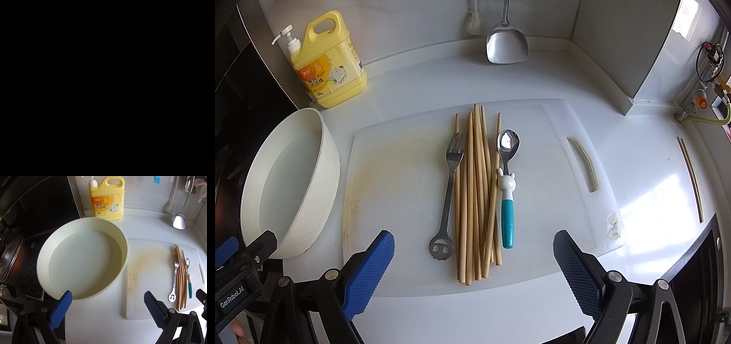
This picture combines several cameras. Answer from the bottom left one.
Give me the range from the camera to the yellow soap bottle @ x=107, y=202. -> About 30.6 cm
What's the as-the-crow-flies distance from the yellow soap bottle @ x=107, y=202 to the spot at x=85, y=340? -> About 48.2 cm
Which is nearer in depth, the spot at x=101, y=278 or the spot at x=100, y=229? -> The spot at x=101, y=278
how far away is the big white bowl @ x=49, y=250 from the camera in this shot -> About 29.7 cm
Work out how far the spot at x=76, y=280 is from the camera's viewpoint. -> About 24.8 cm
What's the z-distance of the spot at x=78, y=199 from the camera? -> About 34.0 cm
Under 10 cm from the camera, the spot at x=84, y=317? (yes/no) -> No
